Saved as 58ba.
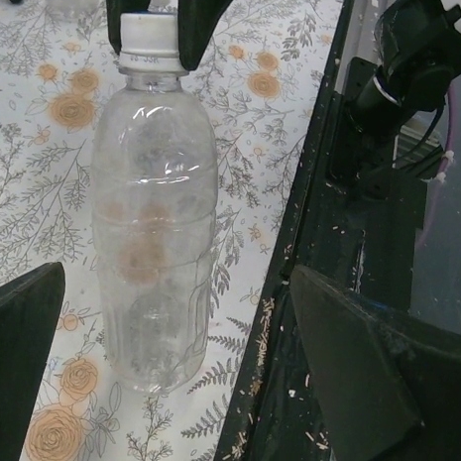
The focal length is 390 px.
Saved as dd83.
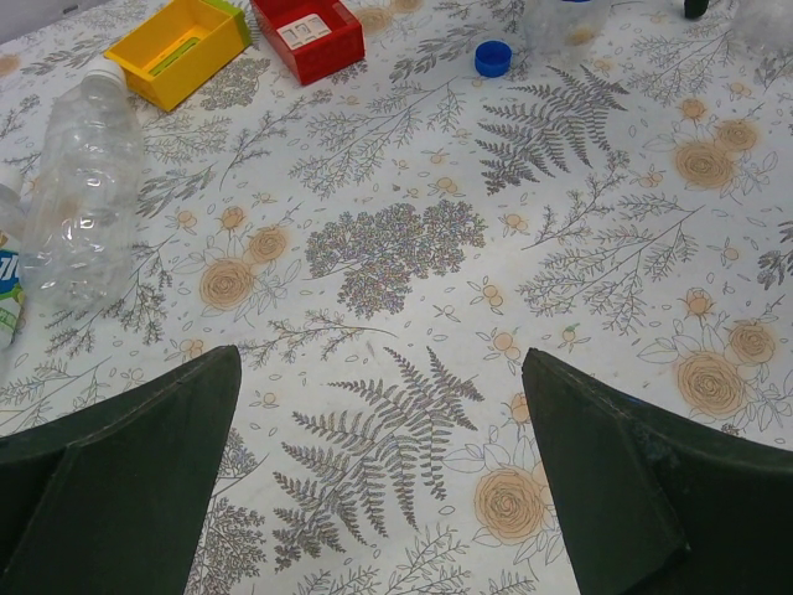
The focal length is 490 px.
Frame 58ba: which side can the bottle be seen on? left
